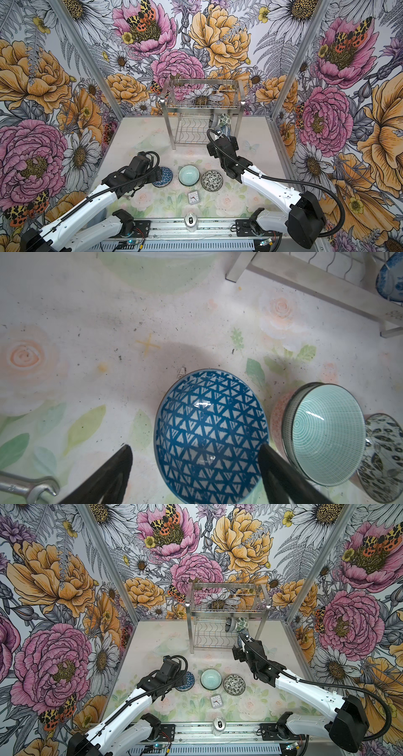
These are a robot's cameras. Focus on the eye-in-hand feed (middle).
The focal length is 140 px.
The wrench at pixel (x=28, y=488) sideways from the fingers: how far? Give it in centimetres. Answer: 18.1 centimetres to the left
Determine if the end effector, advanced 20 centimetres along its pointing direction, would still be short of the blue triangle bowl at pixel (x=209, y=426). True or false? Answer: False
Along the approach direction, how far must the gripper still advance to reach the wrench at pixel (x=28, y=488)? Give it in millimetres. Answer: 26 millimetres
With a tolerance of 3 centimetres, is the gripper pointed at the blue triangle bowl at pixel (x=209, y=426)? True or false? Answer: False
